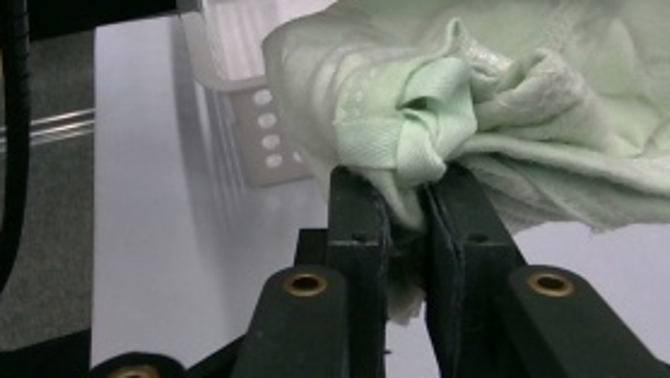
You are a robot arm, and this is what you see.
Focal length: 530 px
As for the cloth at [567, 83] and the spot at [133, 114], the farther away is the spot at [133, 114].
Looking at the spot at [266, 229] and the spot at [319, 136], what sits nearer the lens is the spot at [319, 136].
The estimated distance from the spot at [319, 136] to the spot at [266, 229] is 180 mm.
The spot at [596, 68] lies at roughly 99 mm from the camera.
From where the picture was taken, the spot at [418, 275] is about 96 mm away.
